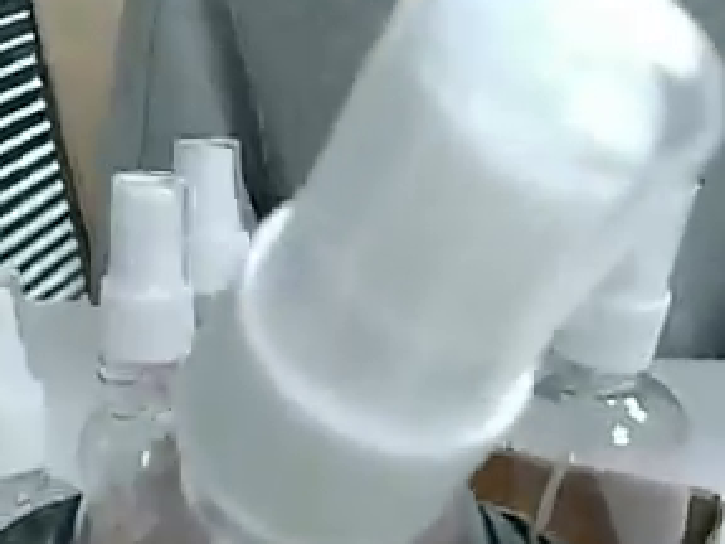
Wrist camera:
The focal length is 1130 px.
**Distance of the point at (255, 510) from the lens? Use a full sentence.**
Seen from the camera, the point at (255, 510) lies at a depth of 3.8 inches.

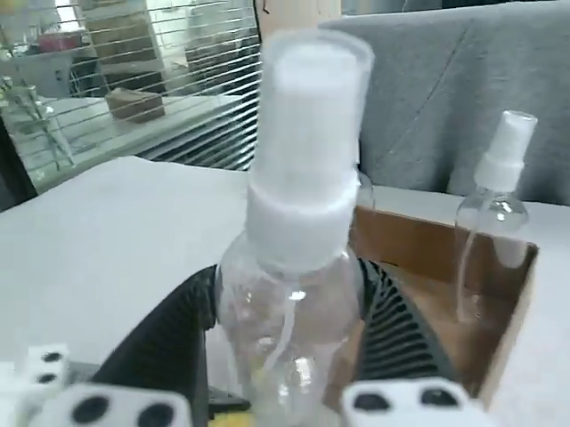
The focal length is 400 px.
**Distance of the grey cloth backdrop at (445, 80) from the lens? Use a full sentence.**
Seen from the camera, the grey cloth backdrop at (445, 80) lies at a depth of 17.4 inches.

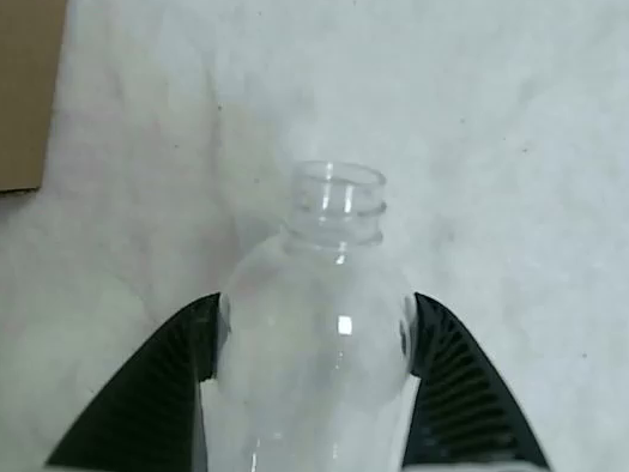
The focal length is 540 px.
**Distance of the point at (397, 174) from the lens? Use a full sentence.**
Seen from the camera, the point at (397, 174) lies at a depth of 6.3 inches.

